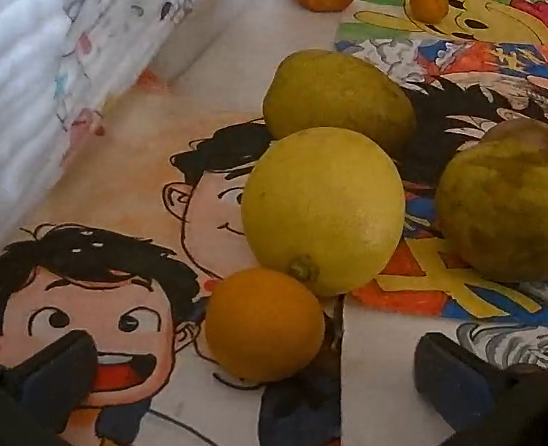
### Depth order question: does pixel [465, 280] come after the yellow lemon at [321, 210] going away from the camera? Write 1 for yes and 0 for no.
1

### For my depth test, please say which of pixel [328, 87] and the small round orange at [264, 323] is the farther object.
pixel [328, 87]

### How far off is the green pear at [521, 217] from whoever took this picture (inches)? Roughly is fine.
7

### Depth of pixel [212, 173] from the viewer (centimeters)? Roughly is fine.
24

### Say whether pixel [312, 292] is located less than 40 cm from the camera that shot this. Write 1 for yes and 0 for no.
1

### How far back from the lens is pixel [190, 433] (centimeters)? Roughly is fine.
14

